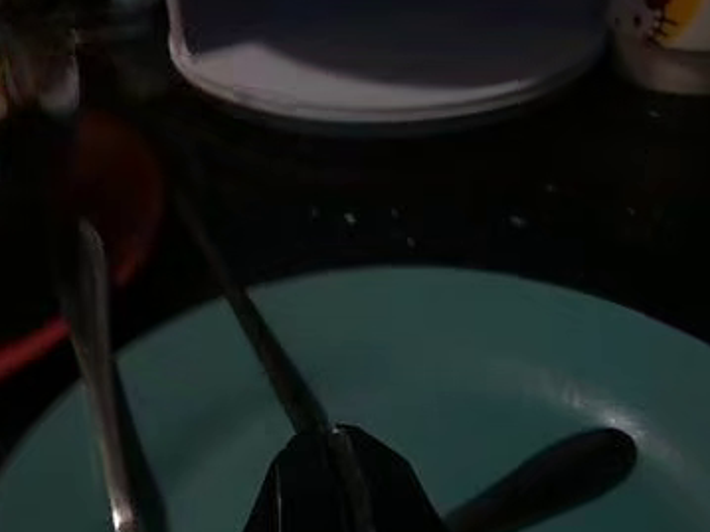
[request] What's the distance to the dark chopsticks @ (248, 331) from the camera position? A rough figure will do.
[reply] The dark chopsticks @ (248, 331) sits about 23 centimetres away.
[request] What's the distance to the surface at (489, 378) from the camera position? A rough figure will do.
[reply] The surface at (489, 378) sits about 23 centimetres away.
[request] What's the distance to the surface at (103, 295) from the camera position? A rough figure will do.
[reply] The surface at (103, 295) sits about 24 centimetres away.
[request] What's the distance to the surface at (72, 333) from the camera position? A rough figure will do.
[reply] The surface at (72, 333) sits about 23 centimetres away.
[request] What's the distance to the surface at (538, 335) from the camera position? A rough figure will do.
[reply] The surface at (538, 335) sits about 24 centimetres away.
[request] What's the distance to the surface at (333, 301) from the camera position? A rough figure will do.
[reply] The surface at (333, 301) sits about 25 centimetres away.
